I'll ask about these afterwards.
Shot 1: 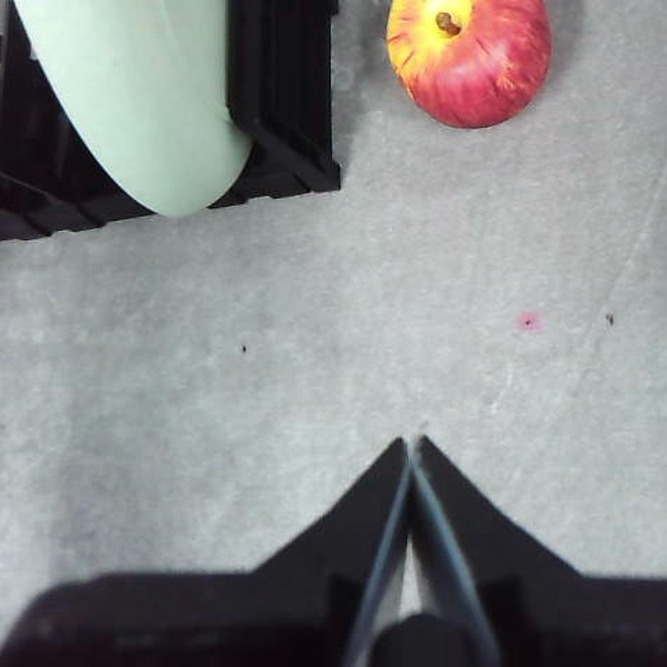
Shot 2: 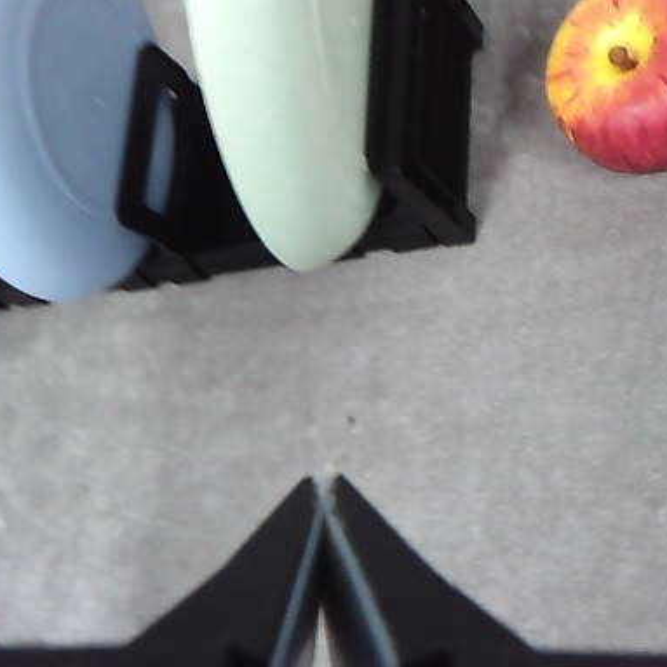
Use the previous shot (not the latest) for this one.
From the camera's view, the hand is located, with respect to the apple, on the left.
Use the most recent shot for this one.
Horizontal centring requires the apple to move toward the left.
